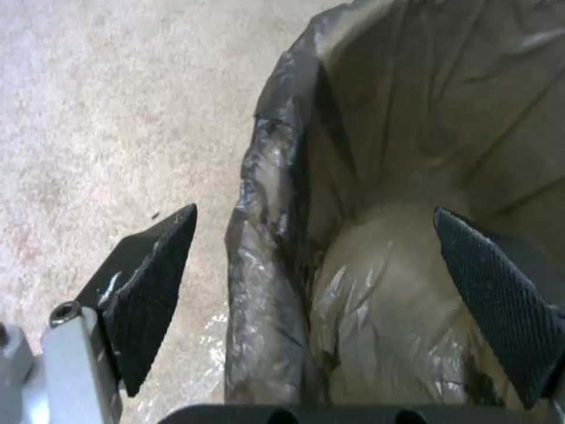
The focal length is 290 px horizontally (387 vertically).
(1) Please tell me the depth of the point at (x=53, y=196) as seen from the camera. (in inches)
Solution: 14.2
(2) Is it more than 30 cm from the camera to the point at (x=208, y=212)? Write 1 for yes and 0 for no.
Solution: 1
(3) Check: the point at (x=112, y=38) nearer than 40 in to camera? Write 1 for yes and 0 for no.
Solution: 1
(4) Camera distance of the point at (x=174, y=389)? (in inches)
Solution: 11.4
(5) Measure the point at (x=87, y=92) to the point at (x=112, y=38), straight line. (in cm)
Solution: 8.6
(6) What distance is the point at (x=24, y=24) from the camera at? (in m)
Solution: 0.459
